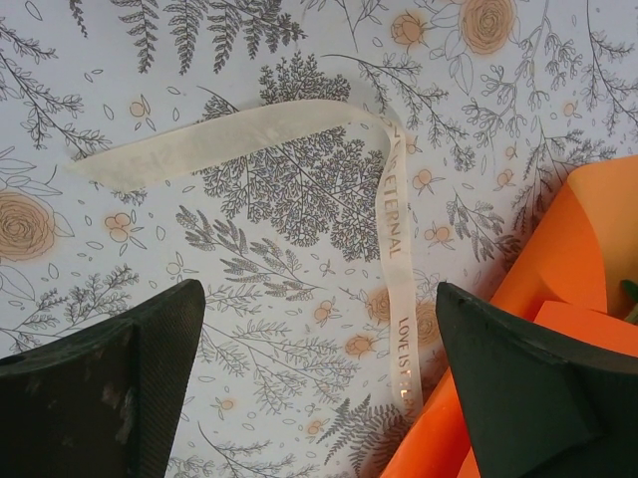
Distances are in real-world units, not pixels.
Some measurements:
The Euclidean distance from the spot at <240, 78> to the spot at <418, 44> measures 4.4in.
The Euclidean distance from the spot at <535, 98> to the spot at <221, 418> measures 12.9in.
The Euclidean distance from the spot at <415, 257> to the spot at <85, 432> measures 9.7in.
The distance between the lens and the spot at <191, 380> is 10.7in.
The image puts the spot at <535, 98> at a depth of 10.8in.
